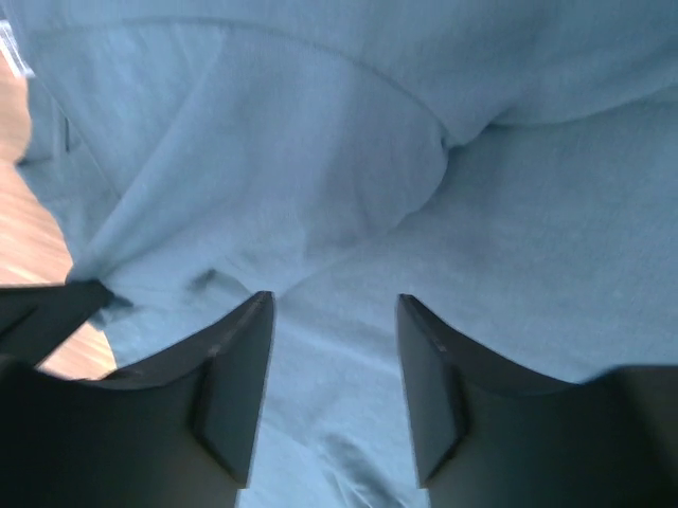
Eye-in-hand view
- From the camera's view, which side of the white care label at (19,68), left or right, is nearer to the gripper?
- right
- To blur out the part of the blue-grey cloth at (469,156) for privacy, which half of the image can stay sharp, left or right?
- left
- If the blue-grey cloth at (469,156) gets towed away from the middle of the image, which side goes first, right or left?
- right
